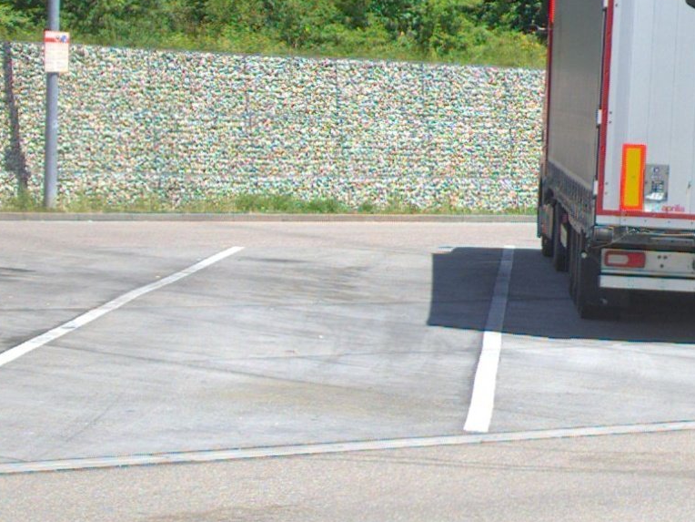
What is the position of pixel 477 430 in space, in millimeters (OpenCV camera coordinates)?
(794, 1030, 19058)

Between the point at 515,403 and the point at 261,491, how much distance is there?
5.82 meters

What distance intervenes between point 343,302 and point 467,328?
2949 millimetres

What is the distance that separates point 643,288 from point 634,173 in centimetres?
249

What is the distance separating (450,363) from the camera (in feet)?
77.1

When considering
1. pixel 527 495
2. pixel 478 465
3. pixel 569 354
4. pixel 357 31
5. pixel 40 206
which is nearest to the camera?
pixel 527 495

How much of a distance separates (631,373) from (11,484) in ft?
28.2

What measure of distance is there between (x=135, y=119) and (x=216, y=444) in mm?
32237

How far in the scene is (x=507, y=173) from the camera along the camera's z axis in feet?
181

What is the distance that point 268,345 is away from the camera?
966 inches

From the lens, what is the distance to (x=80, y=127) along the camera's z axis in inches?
1902

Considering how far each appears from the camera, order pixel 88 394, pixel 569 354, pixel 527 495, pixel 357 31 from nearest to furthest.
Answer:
pixel 527 495, pixel 88 394, pixel 569 354, pixel 357 31

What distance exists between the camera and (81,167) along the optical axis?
48.3m

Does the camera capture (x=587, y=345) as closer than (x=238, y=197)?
Yes

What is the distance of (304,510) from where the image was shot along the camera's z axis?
1426 cm

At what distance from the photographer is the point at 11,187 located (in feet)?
158

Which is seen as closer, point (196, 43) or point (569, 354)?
point (569, 354)

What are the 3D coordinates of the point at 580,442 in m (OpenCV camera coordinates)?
(1.39, 1.08, 18.58)

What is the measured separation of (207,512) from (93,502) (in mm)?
693

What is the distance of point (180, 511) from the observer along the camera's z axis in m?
14.2

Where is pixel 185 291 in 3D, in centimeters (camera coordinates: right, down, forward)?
(-158, 30, 3061)

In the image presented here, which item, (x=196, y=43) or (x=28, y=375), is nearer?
(x=28, y=375)

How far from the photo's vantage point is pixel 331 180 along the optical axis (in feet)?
172
